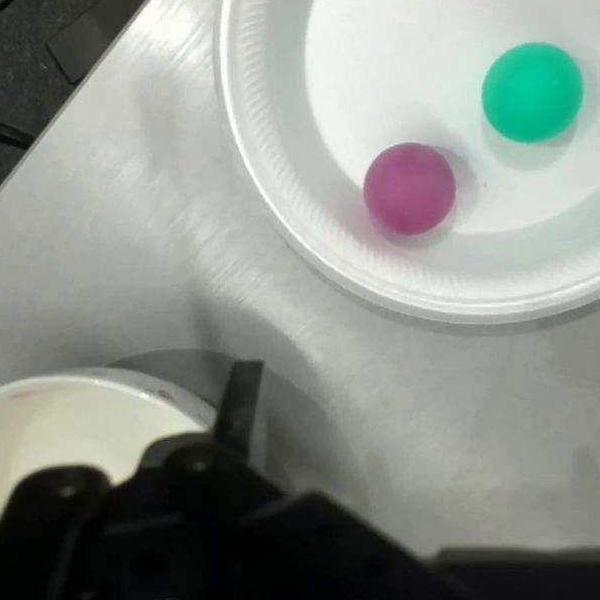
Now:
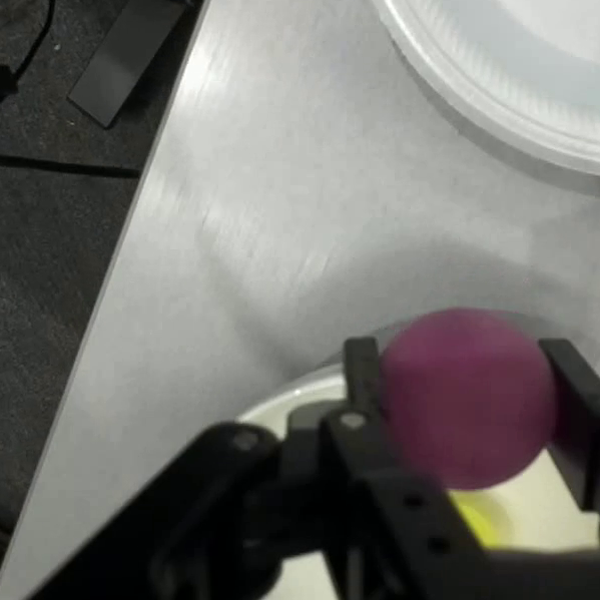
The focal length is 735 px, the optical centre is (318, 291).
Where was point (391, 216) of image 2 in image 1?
[200, 263]
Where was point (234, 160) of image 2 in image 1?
[92, 177]
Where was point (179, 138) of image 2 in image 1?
[54, 145]
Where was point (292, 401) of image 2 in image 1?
[51, 380]
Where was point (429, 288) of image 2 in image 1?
[214, 329]
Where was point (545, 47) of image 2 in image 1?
[345, 178]
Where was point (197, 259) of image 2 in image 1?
[40, 244]
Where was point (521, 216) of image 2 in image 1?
[297, 297]
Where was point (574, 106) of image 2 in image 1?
[350, 229]
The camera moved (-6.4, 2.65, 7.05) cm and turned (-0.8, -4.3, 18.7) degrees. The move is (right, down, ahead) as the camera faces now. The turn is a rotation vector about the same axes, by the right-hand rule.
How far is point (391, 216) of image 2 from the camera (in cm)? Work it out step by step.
In image 1: (200, 263)
Lens distortion: small
Corrected for the turn = (200, 263) rotated by (0.8, 4.3, -18.7) degrees = (251, 283)
Parallax in x = 251 - 391 = -140 px
Pixels from centre = 251 - 318 = -67 px
Depth = (focal length * move right - pixels from centre * move ahead) / parallax = (735 * (-6.4) - (-67) * 7.05) / (-140) = (-4704 - (-472.35)) / (-140) = -4231.65 / (-140) = 30.2 cm
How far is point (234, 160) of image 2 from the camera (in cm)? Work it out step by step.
In image 1: (92, 177)
Lens distortion: small
Corrected for the turn = (92, 177) rotated by (0.8, 4.3, -18.7) degrees = (124, 237)
Parallax in x = 124 - 234 = -110 px
Pixels from centre = 124 - 318 = -194 px
Depth = (focal length * move right - pixels from centre * move ahead) / parallax = (735 * (-6.4) - (-194) * 7.05) / (-110) = (-4704 - (-1367.7)) / (-110) = -3336.3 / (-110) = 30.3 cm
